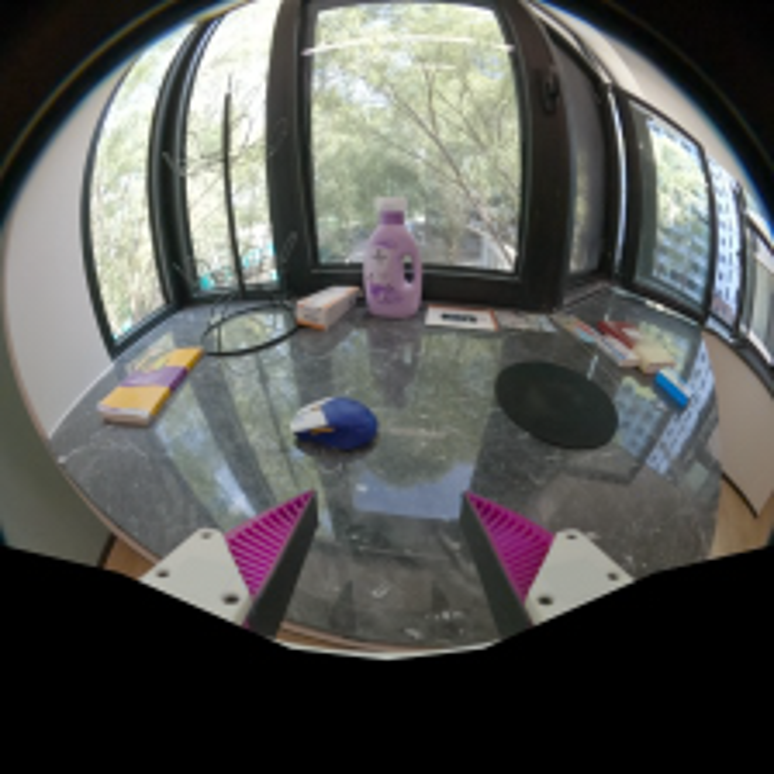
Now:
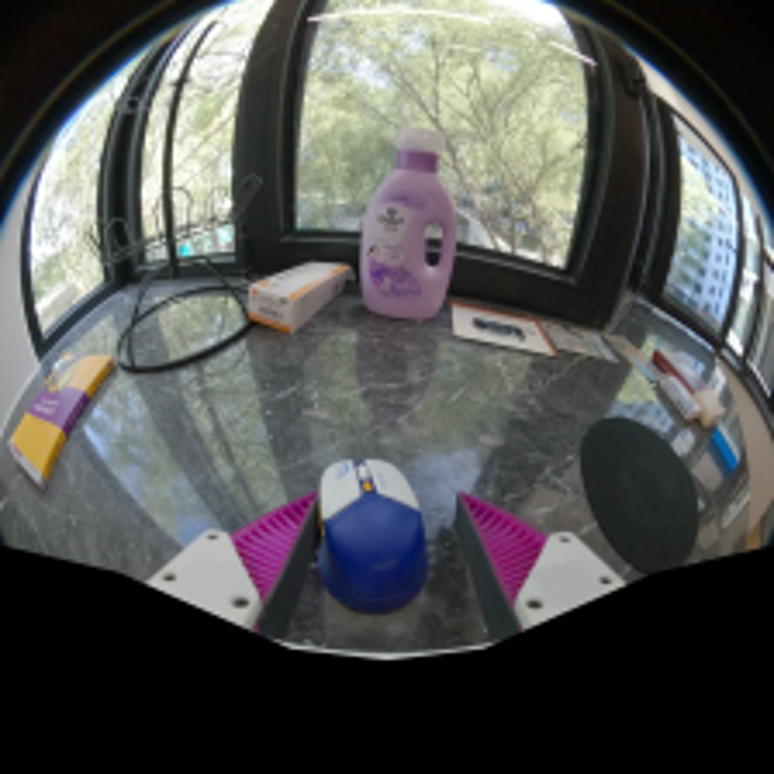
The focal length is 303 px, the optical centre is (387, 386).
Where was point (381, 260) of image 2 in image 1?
[376, 282]
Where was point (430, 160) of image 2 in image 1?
[398, 216]
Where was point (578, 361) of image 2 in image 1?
[516, 333]
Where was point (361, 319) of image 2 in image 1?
[368, 321]
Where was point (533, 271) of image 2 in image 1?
[484, 276]
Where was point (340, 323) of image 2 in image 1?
[355, 324]
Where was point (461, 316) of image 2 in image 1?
[434, 312]
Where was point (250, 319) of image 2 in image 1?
[297, 323]
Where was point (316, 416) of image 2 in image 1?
[341, 365]
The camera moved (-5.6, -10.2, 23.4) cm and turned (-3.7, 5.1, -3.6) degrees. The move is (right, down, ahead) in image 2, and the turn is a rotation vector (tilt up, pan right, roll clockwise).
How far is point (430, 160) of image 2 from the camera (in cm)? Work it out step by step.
Match in image 1: (398, 216)
Lens distortion: too large to triangulate
Depth by eye: about 29.6 cm
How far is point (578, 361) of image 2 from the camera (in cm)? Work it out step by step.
Match in image 1: (516, 333)
Lens distortion: too large to triangulate
Depth by eye: about 39.3 cm
